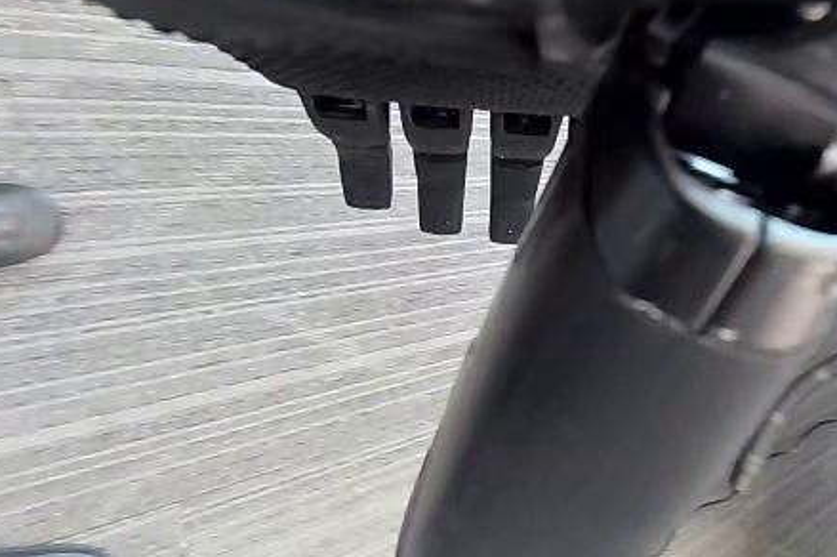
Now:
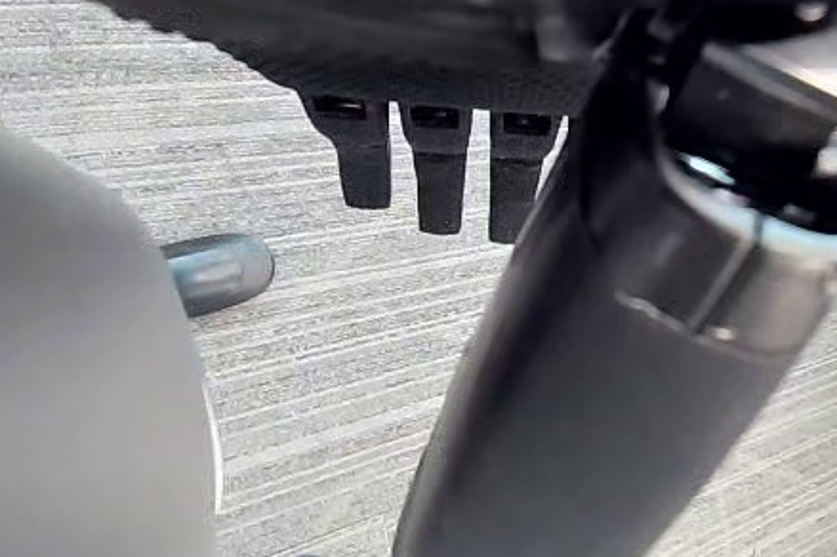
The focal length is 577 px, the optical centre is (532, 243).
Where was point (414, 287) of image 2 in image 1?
[237, 261]
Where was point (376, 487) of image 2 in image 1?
[172, 475]
